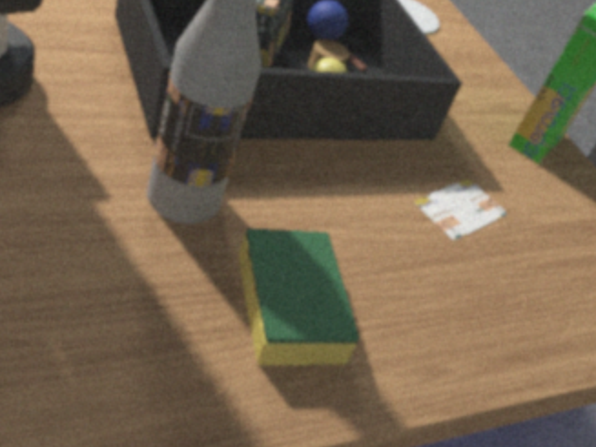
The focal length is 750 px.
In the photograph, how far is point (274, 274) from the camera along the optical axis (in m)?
0.54

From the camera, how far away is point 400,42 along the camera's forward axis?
81.6 centimetres

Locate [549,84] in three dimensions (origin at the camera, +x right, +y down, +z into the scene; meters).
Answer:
(0.261, -0.143, 0.753)

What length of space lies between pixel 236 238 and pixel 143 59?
7.69 inches

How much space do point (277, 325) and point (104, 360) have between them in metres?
0.11

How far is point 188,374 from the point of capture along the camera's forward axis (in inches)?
19.62

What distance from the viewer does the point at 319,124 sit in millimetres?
708

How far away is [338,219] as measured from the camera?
647 millimetres

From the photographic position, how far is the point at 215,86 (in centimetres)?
50.6

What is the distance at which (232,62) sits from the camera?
499 mm

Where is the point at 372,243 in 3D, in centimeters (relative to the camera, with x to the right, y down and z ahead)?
(6.4, 1.7, 63.8)

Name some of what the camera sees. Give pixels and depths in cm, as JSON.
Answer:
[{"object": "box", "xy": [575, 75], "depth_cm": 73.3}, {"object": "ball", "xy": [327, 20], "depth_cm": 78.2}, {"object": "sponge", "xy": [296, 298], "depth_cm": 52.8}]

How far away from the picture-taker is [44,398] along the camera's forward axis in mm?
461
